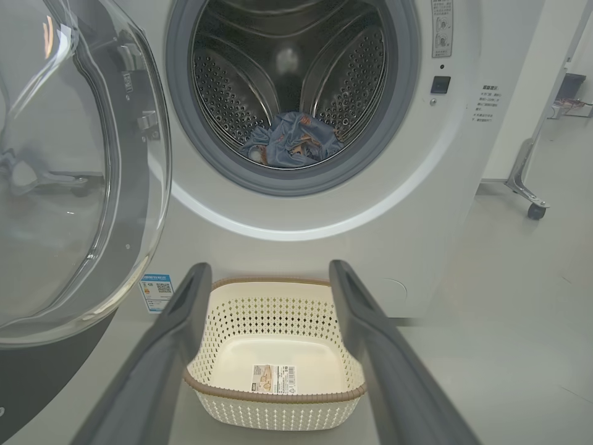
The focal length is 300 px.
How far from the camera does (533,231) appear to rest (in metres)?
0.94

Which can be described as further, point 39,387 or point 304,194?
point 304,194

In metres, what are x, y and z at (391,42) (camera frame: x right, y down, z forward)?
(0.111, -0.209, 0.353)

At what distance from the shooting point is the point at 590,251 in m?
0.87

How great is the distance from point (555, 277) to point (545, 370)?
308mm

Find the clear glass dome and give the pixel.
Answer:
(5, 173)

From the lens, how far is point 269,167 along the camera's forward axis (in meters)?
0.48

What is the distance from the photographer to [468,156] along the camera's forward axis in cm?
41.4

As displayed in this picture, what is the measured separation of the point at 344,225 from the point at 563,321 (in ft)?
1.79

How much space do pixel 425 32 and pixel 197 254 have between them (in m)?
0.44

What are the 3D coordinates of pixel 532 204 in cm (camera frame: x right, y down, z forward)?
(76.7, -5.8, 103.6)

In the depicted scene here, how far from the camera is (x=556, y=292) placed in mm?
730

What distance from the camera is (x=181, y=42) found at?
0.33 metres

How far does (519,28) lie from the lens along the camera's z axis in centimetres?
33.1

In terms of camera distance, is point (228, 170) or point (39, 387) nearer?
point (39, 387)

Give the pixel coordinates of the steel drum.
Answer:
(287, 62)

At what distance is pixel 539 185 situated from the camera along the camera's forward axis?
1.21m

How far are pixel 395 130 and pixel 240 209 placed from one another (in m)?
0.25

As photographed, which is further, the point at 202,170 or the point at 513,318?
the point at 513,318

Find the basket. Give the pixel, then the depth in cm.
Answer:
(271, 309), 54.9 cm
